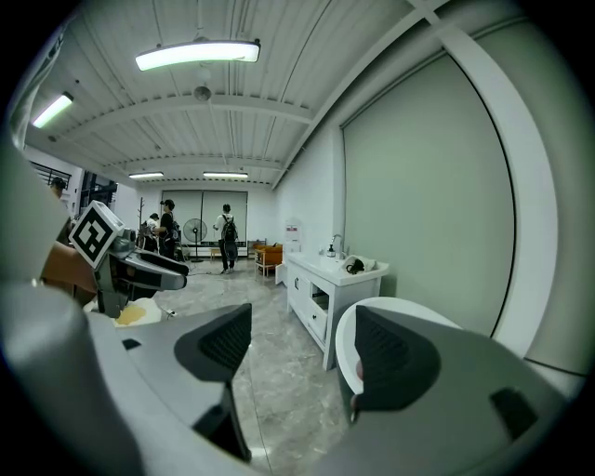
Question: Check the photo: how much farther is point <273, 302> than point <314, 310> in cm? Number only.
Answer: 96

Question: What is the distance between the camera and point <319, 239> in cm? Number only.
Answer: 200

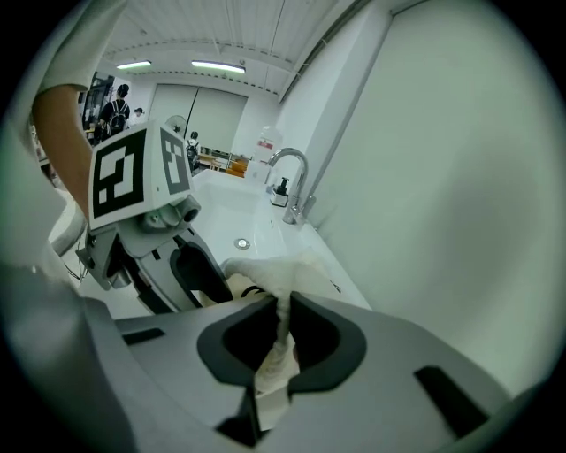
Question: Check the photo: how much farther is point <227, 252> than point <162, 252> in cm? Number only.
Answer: 38

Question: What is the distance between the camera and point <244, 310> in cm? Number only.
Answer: 7

